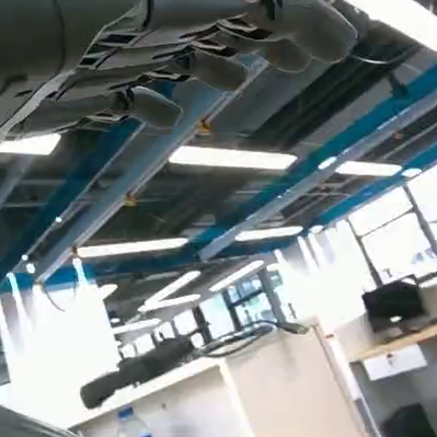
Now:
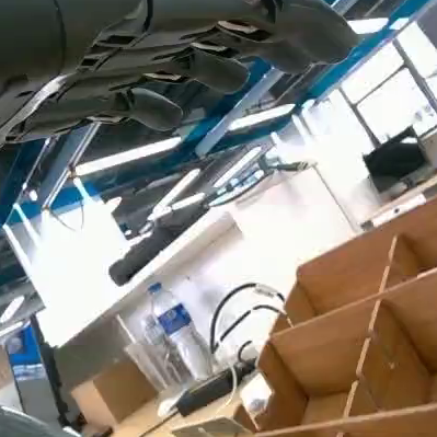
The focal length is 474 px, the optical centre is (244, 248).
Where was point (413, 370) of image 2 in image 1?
out of view
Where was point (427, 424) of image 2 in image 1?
out of view
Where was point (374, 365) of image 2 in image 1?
out of view
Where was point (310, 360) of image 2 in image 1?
out of view
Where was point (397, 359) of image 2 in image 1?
out of view
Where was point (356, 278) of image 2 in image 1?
out of view
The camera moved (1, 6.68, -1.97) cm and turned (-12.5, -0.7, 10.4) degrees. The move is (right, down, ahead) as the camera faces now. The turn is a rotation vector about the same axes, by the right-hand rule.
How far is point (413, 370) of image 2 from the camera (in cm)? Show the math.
Same point in image 1: out of view, so can't triangulate
Estimated depth ≈ 24.7 cm
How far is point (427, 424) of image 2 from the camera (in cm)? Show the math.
Same point in image 1: out of view, so can't triangulate
Estimated depth ≈ 17.7 cm
